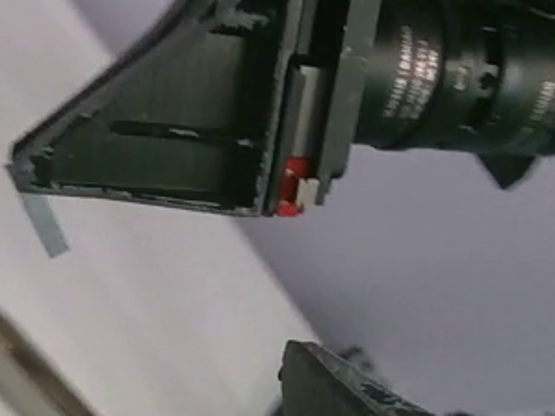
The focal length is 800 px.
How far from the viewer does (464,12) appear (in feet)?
0.95

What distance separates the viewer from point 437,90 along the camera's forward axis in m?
0.28

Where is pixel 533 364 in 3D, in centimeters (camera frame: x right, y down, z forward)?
(23.3, 14.9, 81.3)

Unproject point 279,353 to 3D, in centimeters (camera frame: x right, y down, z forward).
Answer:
(0.0, 12.9, 72.1)

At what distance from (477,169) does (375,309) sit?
0.17 m

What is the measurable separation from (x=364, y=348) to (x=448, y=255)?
0.416ft

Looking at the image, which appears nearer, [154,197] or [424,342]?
[154,197]

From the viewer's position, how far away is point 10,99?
60.6cm

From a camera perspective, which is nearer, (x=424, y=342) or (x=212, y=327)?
(x=212, y=327)

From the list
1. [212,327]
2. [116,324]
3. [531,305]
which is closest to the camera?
[116,324]

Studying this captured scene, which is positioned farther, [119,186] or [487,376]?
[487,376]

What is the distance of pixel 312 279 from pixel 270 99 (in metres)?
0.60

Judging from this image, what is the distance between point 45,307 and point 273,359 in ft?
0.86

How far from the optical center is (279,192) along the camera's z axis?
26.4cm

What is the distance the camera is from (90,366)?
497mm

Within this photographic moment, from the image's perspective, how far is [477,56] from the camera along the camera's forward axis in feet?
0.94

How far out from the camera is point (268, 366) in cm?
68.8

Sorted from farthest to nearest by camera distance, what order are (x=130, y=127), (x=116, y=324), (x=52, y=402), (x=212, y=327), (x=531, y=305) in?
(x=531, y=305)
(x=212, y=327)
(x=116, y=324)
(x=52, y=402)
(x=130, y=127)

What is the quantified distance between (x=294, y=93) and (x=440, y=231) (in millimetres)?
574

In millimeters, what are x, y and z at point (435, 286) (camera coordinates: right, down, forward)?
(146, 78, 822)

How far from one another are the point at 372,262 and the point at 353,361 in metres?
0.10

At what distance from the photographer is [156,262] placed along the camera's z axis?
0.64 metres

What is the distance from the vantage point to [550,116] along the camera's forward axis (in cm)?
30.6
